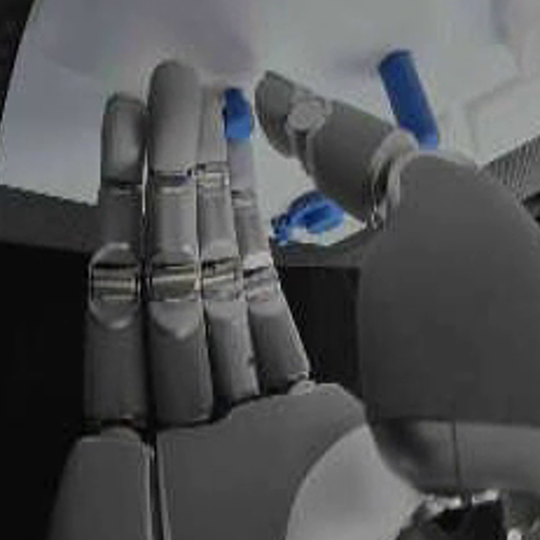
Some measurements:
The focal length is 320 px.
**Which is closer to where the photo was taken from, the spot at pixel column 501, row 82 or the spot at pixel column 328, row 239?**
the spot at pixel column 501, row 82

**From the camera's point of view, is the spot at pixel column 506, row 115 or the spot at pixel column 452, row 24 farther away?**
the spot at pixel column 506, row 115

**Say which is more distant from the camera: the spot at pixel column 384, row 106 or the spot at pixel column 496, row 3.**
the spot at pixel column 384, row 106

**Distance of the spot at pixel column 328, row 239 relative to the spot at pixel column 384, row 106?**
25.1cm

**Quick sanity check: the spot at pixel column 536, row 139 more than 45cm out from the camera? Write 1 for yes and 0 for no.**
0

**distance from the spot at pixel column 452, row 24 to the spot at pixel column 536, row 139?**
27.8cm

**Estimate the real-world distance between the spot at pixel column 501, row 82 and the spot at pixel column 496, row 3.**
7.7cm

